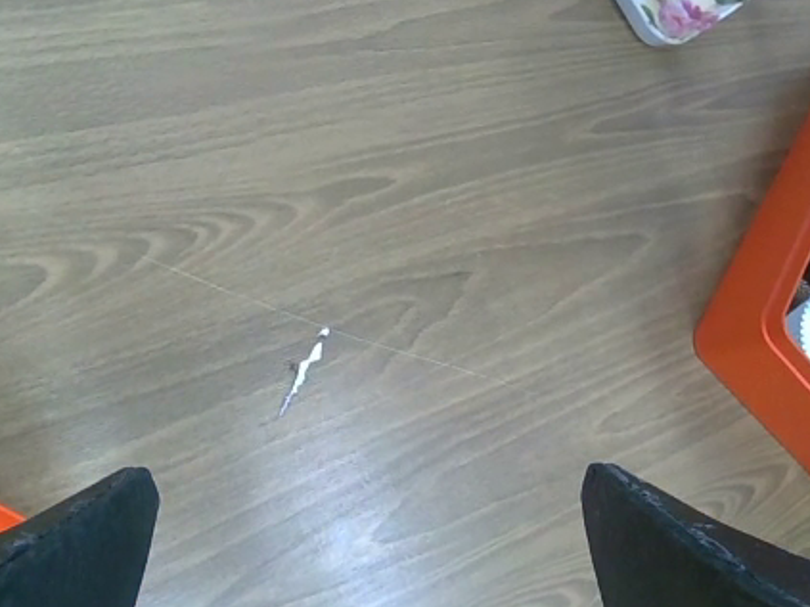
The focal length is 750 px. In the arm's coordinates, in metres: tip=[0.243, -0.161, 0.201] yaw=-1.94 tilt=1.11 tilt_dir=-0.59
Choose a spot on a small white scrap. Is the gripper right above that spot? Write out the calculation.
Small white scrap: at (301, 370)
Spot straight below the gripper: (190, 508)
Offset right in the picture: about 0.049 m
Offset up in the picture: about 0.064 m
Picture right, in the arm's axes = (cos(yaw), sin(yaw)) = (cos(-1.94), sin(-1.94)) = (-0.361, -0.933)
Picture up, in the arm's axes = (-sin(yaw), cos(yaw)) = (0.933, -0.361)
Move = offset right * picture right + offset up * picture up = 0.049 * (-0.361, -0.933) + 0.064 * (0.933, -0.361) = (0.042, -0.069) m
New position = tip + move = (0.243, -0.161) + (0.042, -0.069) = (0.285, -0.230) m
Distance to move = sqrt(0.042^2 + (-0.069)^2) = 0.081 m
Lined up (within 0.02 m)? 0.081 >= 0.02, so no
